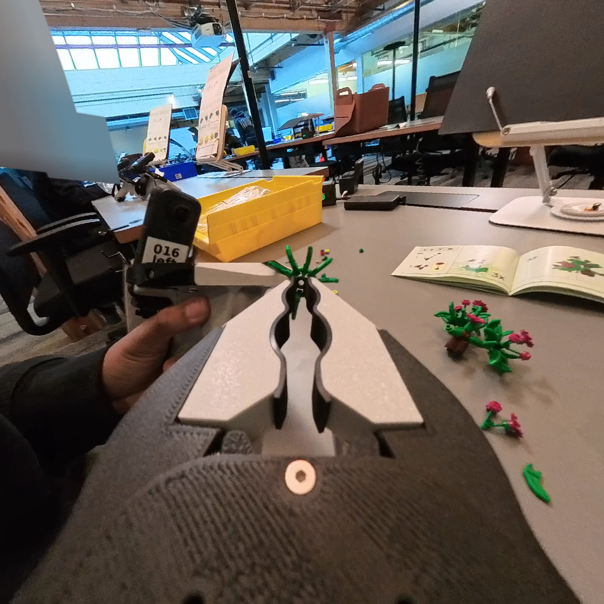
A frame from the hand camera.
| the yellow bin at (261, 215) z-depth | 51.4 cm |
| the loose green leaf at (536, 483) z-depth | 14.8 cm |
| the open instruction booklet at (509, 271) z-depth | 31.3 cm |
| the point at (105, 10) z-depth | 408.0 cm |
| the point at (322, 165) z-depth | 302.1 cm |
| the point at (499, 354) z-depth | 19.9 cm |
